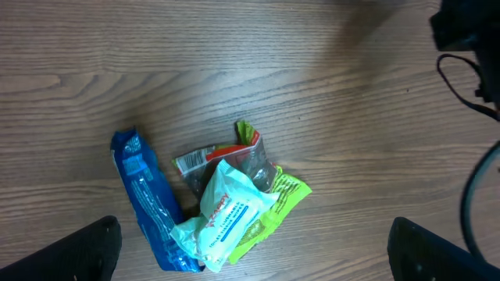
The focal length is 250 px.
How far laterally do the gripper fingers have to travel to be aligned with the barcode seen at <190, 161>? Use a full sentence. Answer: Seen from the wrist camera, the barcode seen at <190, 161> is offset from the fingertips by 73 mm to the left.
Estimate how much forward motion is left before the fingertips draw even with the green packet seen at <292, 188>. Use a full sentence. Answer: Along the gripper's pointing direction, the green packet seen at <292, 188> lies ahead of the fingertips by 210 mm.
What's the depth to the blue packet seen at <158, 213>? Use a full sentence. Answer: The distance from the camera to the blue packet seen at <158, 213> is 285 mm.
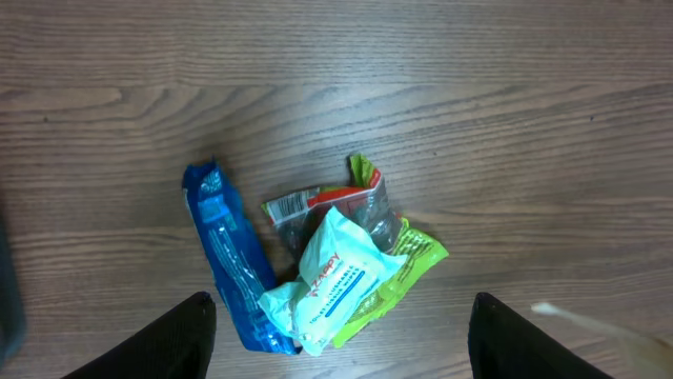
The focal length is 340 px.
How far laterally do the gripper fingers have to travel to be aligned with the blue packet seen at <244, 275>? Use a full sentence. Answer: Seen from the wrist camera, the blue packet seen at <244, 275> is offset from the fingertips by 79 mm to the left.
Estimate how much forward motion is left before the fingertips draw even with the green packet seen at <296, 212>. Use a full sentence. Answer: Along the gripper's pointing direction, the green packet seen at <296, 212> lies ahead of the fingertips by 188 mm.
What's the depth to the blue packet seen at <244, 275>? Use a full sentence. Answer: The distance from the camera to the blue packet seen at <244, 275> is 292 mm.
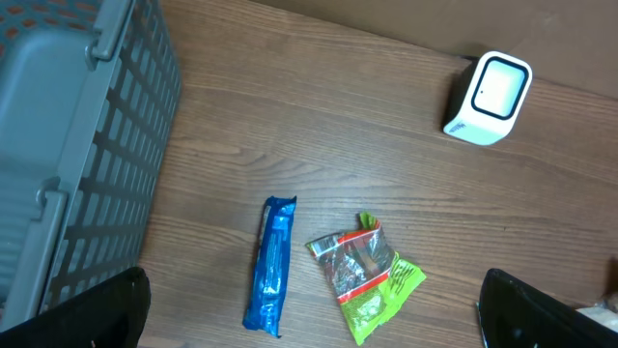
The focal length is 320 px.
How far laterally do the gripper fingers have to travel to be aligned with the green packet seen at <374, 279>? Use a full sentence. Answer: Seen from the wrist camera, the green packet seen at <374, 279> is offset from the fingertips by 89 mm to the right.
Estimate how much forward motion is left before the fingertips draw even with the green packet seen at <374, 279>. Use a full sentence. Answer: Along the gripper's pointing direction, the green packet seen at <374, 279> lies ahead of the fingertips by 257 mm.
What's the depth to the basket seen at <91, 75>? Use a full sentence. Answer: The distance from the camera to the basket is 209 mm.
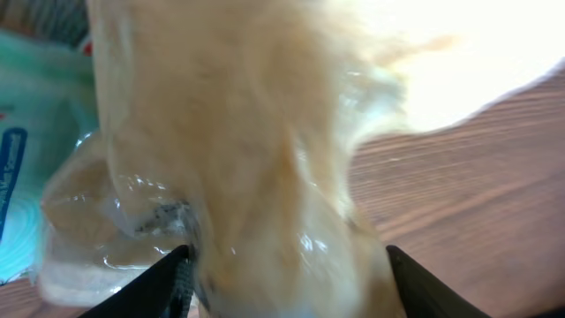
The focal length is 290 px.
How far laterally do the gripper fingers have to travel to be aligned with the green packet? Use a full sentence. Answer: Seen from the wrist camera, the green packet is offset from the fingertips by 106 mm to the left.
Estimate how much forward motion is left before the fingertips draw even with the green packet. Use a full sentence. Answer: Along the gripper's pointing direction, the green packet lies ahead of the fingertips by 56 mm.
